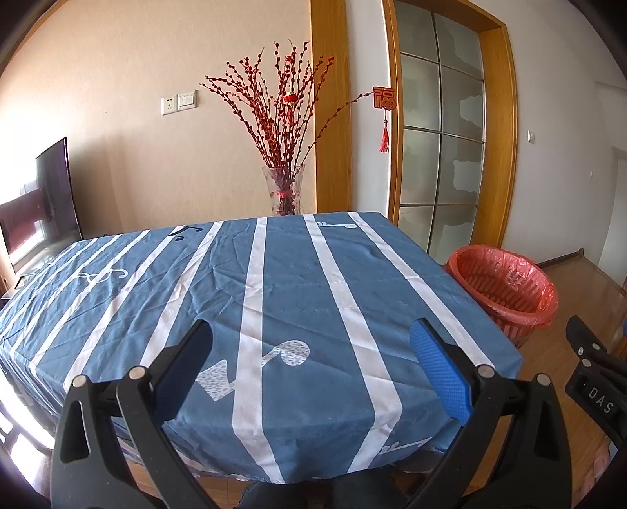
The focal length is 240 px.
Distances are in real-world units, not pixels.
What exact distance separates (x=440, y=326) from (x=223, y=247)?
44.8cm

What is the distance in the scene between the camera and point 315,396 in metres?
0.20

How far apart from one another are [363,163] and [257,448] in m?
1.09

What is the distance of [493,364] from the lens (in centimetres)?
20.5

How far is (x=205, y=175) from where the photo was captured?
959 mm

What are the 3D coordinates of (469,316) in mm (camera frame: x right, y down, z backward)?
(228, 88, -287)

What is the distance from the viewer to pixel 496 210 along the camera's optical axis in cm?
133.2

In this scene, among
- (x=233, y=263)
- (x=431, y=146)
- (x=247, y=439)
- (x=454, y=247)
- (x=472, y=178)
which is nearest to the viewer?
(x=247, y=439)

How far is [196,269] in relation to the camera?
1.389ft

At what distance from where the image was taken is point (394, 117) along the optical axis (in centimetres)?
93.1

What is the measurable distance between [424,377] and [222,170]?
1.04 m

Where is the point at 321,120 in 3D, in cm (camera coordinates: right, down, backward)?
(4.0, -57.5, -90.2)

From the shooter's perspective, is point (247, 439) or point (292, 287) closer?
point (247, 439)

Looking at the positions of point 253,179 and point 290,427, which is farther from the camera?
point 253,179

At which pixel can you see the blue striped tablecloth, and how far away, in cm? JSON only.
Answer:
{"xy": [274, 297], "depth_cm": 34.8}

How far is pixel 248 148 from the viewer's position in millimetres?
935

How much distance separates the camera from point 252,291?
0.36 metres

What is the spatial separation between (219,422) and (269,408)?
0.05 meters

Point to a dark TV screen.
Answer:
(39,203)
